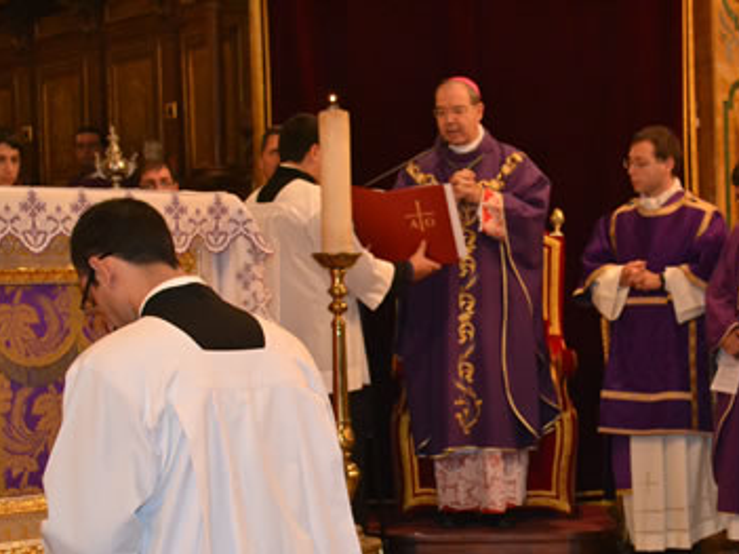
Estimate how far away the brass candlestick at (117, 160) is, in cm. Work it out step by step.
Edge pixels: (113, 124), (94, 174)
Physical size: about 21.9 cm
Size in pixels = sqrt((113 - 94)^2 + (174 - 124)^2) = 53 px
Focal length: about 1550 px
Distance = focal length * physical size / size in pixels = 1550 * 21.9 / 53 = 640.5 cm
